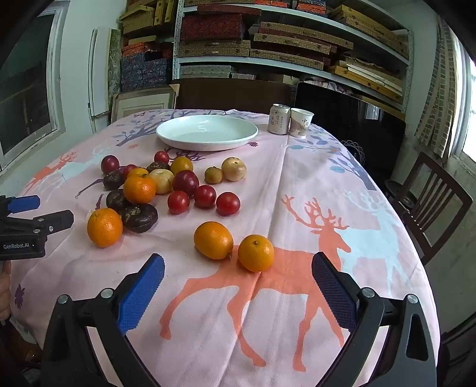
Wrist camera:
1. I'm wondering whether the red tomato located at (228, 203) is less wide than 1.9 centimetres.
no
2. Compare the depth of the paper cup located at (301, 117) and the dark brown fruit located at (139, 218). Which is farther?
the paper cup
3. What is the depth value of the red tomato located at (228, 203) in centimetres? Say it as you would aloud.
twenty-two centimetres
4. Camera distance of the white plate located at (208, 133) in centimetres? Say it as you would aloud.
forty-six centimetres
